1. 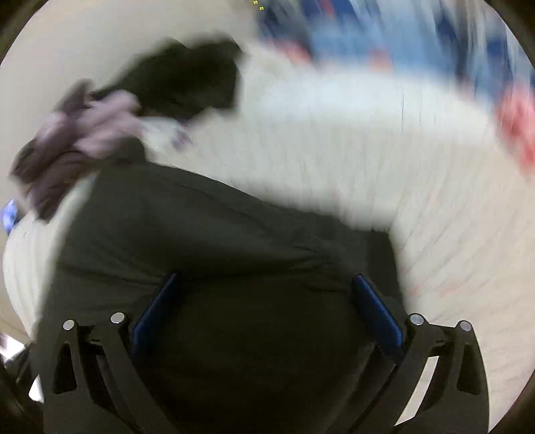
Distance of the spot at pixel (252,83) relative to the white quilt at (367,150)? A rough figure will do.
17 in
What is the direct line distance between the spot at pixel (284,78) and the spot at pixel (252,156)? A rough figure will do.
14 in
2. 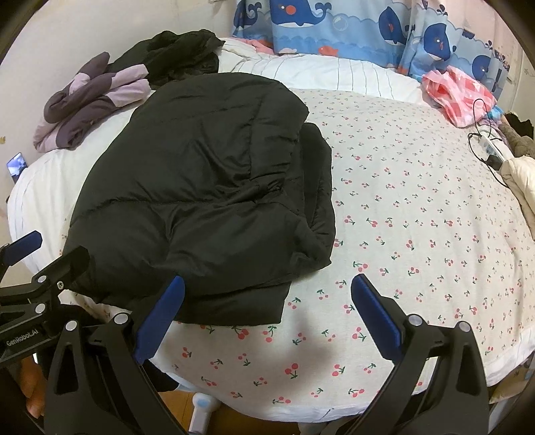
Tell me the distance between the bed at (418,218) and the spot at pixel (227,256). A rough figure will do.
12 in
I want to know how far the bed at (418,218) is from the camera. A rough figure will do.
10 in
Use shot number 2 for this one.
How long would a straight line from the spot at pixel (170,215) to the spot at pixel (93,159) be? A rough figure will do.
16 in
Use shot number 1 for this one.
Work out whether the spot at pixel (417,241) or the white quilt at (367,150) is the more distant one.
the white quilt at (367,150)
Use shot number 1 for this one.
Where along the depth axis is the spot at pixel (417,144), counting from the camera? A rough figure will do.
10 in
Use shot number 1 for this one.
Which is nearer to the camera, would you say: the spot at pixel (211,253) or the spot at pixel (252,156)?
the spot at pixel (211,253)
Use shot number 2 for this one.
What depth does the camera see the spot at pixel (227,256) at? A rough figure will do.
5 in
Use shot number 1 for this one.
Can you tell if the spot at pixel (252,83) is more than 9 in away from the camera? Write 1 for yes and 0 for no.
1
